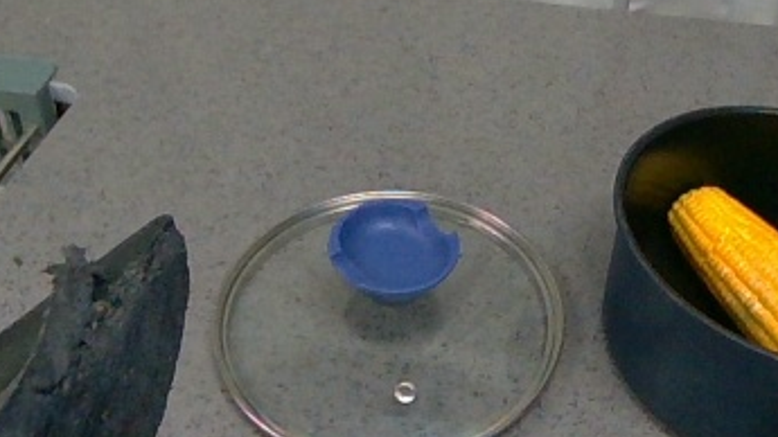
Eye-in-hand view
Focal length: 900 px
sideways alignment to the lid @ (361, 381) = Left by 0.061 m
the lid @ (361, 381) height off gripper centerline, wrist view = Down by 0.258 m
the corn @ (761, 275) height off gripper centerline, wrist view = Down by 0.209 m
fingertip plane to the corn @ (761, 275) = 0.229 m
